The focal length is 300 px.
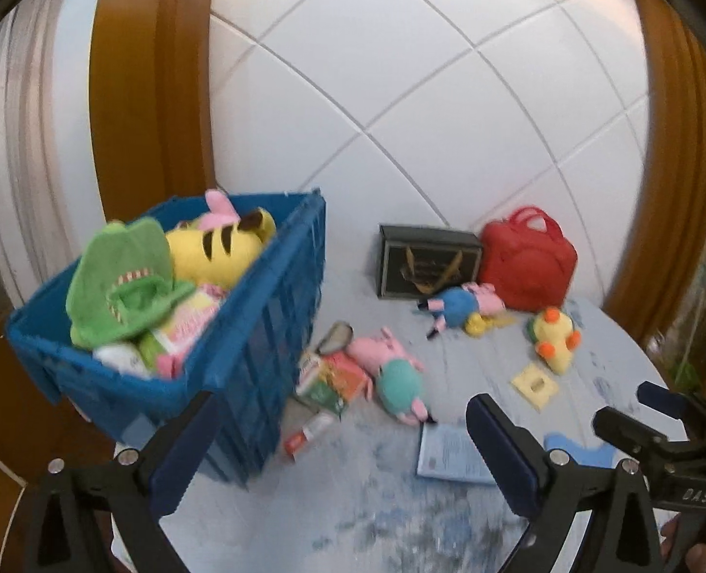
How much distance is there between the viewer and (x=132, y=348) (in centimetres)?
25.8

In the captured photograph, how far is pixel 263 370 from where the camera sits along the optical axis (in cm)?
30.4

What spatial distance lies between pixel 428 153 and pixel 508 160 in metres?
0.25

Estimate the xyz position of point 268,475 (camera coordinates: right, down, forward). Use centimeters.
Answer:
(-13.2, 29.7, 38.6)

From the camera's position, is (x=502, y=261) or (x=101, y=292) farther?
(x=502, y=261)

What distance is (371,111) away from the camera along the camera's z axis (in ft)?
2.34

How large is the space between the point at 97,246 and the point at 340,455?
467 mm

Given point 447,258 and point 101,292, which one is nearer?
point 101,292

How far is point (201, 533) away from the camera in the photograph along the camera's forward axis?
0.28 meters

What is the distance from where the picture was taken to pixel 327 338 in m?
0.62

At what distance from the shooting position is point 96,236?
248 mm

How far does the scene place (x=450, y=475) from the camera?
378 millimetres

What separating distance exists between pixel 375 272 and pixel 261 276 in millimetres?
649

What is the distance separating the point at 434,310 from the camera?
71.6 cm

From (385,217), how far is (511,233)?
36.7 centimetres

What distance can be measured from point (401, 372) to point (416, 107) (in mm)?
678

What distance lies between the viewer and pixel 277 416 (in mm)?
357

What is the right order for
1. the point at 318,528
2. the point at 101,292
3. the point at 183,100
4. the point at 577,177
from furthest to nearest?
1. the point at 577,177
2. the point at 183,100
3. the point at 318,528
4. the point at 101,292

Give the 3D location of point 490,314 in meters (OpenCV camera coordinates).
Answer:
(0.357, 0.067, 0.712)

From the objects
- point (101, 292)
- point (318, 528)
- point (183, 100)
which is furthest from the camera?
point (183, 100)

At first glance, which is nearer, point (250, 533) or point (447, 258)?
point (250, 533)

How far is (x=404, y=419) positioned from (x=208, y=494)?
353mm

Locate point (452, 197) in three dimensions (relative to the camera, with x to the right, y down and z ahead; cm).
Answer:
(29.6, -26.7, 82.0)
